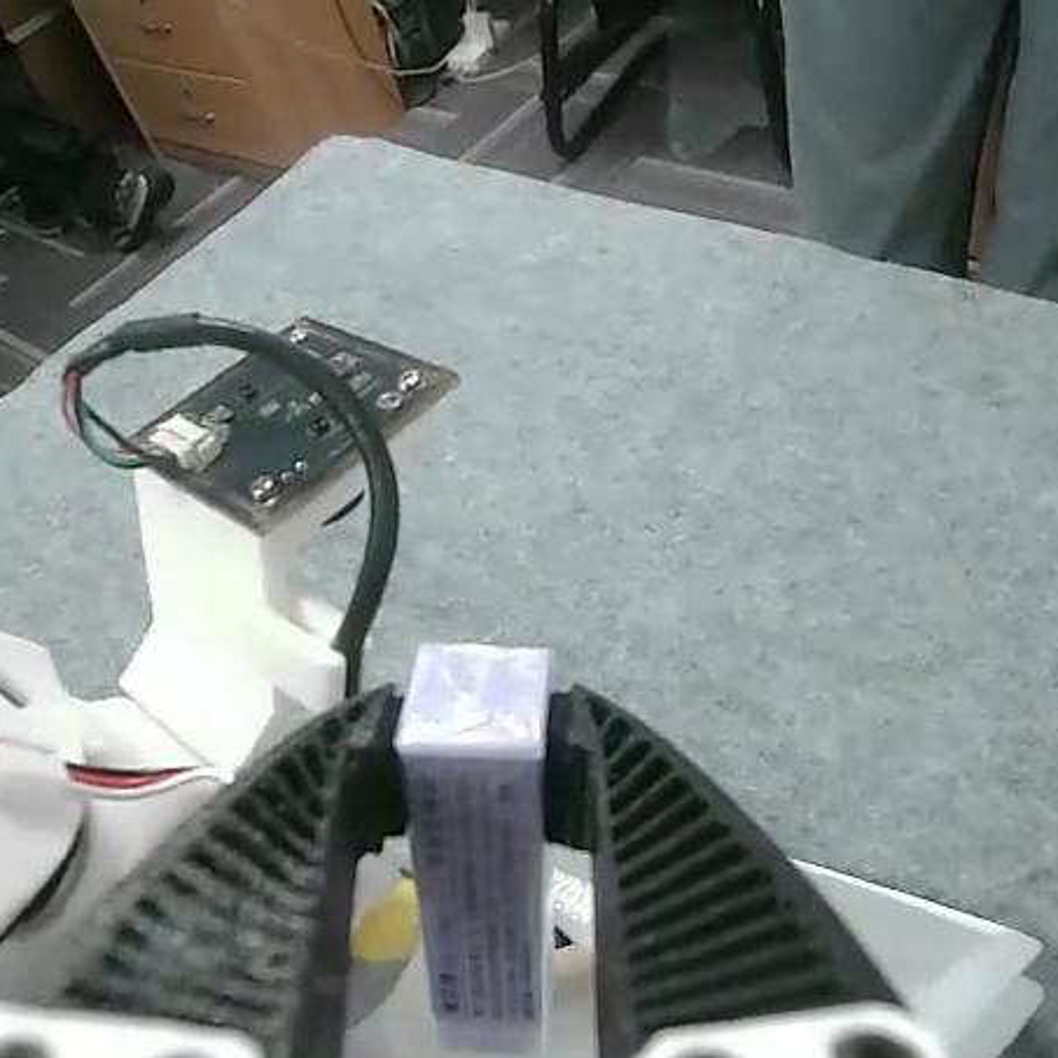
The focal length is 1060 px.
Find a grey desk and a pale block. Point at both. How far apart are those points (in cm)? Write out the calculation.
Grey desk: pixel (858, 468), depth ≈ 44.8 cm
Pale block: pixel (475, 874), depth ≈ 13.7 cm
Offset in the image plane ≈ 16.3 cm
Depth offset = 44.8 - 13.7 = 31.1 cm
Total distance = sqrt(offset in the image plane^2 + depth offset^2) = sqrt(16.3^2 + 31.1^2) = 35.1 cm
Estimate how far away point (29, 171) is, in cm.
215.9
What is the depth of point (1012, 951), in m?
0.325
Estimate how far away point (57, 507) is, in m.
0.566
